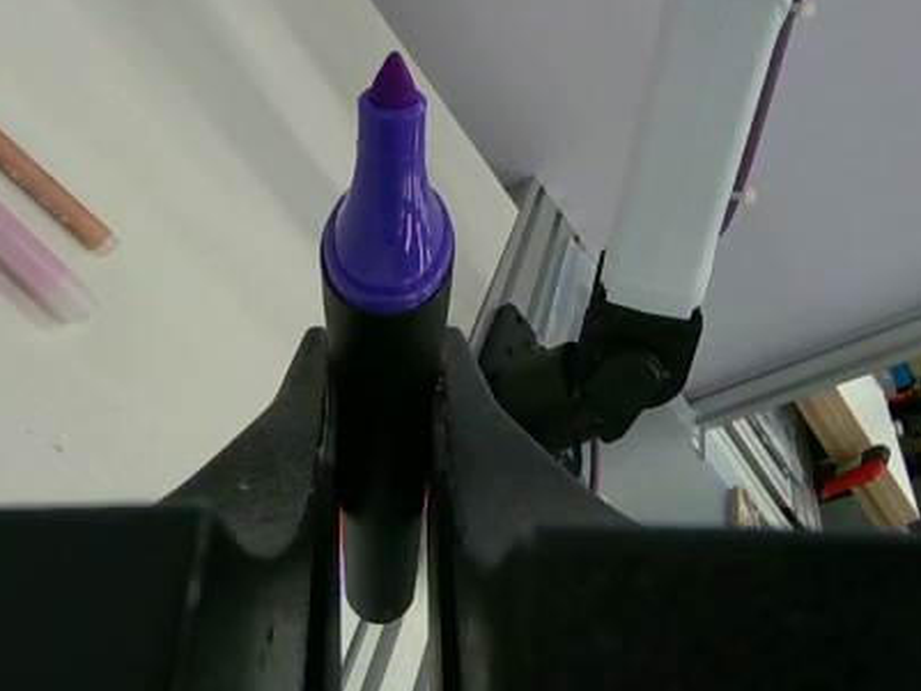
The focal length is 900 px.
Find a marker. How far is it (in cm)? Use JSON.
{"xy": [391, 233], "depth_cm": 10.3}
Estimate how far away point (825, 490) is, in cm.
112.1
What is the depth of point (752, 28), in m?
0.412
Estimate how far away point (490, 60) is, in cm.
79.5
